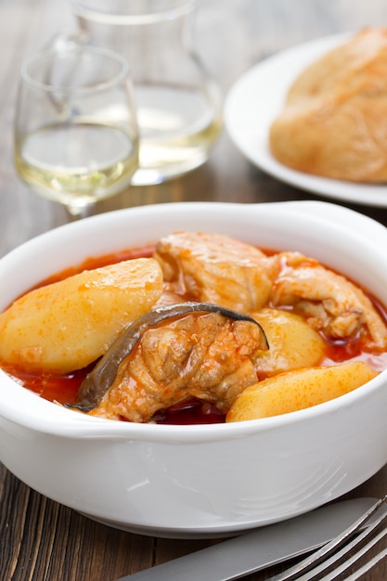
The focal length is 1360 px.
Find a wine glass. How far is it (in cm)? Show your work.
Location: (76, 126)
Edge pixels: (72, 43), (78, 217)
Span in pixels = sqrt((78 - 72)**2 + (217 - 43)**2) = 174 px
Real span ~ 9.3 cm
Distance = focal length * real span / span in pixels = 1360 * 9.3 / 174 = 72.7 cm
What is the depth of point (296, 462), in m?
0.483
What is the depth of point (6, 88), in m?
0.935
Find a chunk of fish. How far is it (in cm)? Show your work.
Location: (174, 362)
Edge pixels: (79, 397), (263, 332)
Span in pixels = sqrt((263 - 79)**2 + (397 - 332)**2) = 195 px
Real span ~ 7.3 cm
Distance = focal length * real span / span in pixels = 1360 * 7.3 / 195 = 50.9 cm
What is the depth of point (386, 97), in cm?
74.2
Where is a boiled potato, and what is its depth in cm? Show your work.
Location: (299, 391)
Edge pixels: (228, 411), (377, 372)
Span in pixels = sqrt((377 - 228)**2 + (411 - 372)**2) = 154 px
Real span ~ 5.7 cm
Distance = focal length * real span / span in pixels = 1360 * 5.7 / 154 = 50.3 cm
